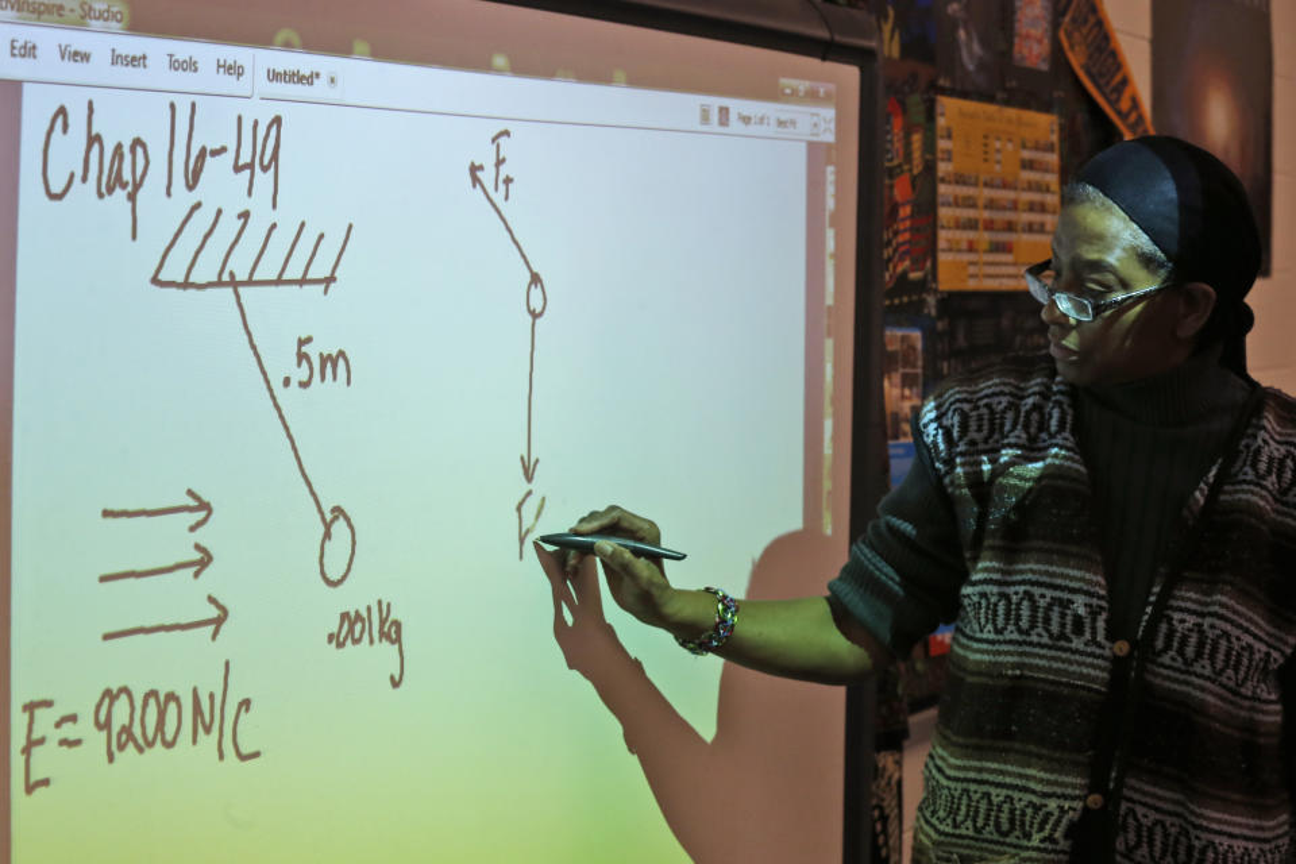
- What is the distance between the black turtleneck near (1149, 466) and the stylus pen near (621, 542), measured point to point (feet)? Number only.
= 1.8
- From the camera, how far is the black headband near (1190, 222) (feet)? Number only.
= 5.7
- The eyeglasses near (1077, 301) — real length (feet)? Number only.
= 0.5
- Can you tell how far the eyeglasses near (1077, 301) is from the camera (feet)? Number only.
= 5.8
- Please give distance of the eyeglasses near (1077, 301) from the black headband near (1190, 222). (in feet) Number only.
= 0.4
- Sanity check: how long is the stylus pen near (621, 542) really (feet)? Number only.
= 0.5
